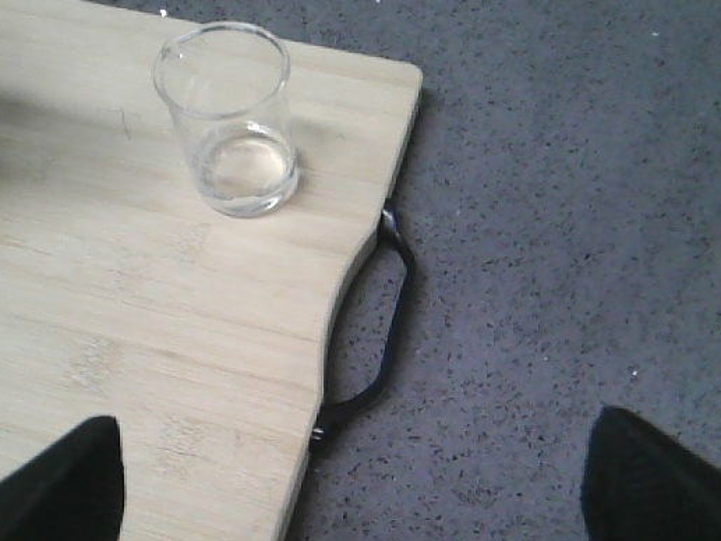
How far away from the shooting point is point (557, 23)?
38.5 centimetres

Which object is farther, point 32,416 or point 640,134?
point 640,134

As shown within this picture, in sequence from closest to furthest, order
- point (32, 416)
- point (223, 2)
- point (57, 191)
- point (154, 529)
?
point (154, 529)
point (32, 416)
point (57, 191)
point (223, 2)

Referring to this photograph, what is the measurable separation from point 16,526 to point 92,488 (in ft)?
0.066

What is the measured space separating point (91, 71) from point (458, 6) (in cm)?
20.2

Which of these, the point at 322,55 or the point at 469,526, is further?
the point at 322,55

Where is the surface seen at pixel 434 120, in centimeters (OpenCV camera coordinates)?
(3.7, -7.5, 34.4)

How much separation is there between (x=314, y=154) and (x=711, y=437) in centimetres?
19.6

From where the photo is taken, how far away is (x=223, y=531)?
218mm

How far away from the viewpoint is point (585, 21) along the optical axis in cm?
38.5

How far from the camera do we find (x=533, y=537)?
0.235 metres

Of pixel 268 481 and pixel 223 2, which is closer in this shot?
pixel 268 481

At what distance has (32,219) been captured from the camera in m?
0.285

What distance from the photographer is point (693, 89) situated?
14.03 inches

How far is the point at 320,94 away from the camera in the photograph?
0.326 meters

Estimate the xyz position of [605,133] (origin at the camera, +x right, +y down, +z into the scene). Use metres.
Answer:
(0.121, -0.068, 0.339)

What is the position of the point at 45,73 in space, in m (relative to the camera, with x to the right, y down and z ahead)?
(-0.152, -0.095, 0.333)

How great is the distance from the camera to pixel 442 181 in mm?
321

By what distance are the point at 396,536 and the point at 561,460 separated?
0.066m

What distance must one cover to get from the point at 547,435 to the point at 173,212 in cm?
17.4

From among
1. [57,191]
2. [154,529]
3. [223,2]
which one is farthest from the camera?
[223,2]

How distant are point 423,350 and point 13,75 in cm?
23.7

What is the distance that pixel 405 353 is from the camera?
0.273 metres
